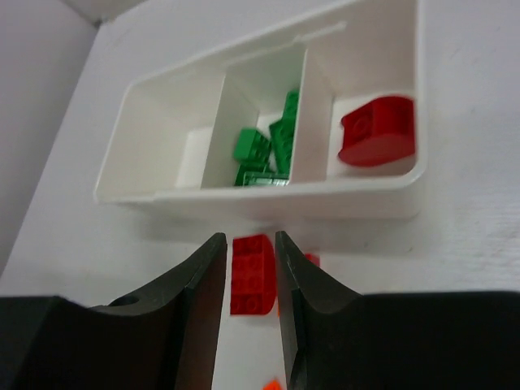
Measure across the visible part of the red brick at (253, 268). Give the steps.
Real size ≈ 6.1 cm
Edges: (253, 236), (253, 314)
Apparent size = 314 − 236 = 78 px
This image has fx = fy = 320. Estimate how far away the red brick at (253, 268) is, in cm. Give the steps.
Distance from the camera = focal length × real size ÷ apparent size = 320 × 6.1 ÷ 78 = 25.0 cm
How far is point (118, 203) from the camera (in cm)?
30.5
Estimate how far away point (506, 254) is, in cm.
20.1
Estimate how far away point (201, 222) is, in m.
0.354
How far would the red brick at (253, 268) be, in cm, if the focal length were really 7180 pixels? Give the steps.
Distance from the camera = focal length × real size ÷ apparent size = 7180 × 6.1 ÷ 78 = 561.5 cm
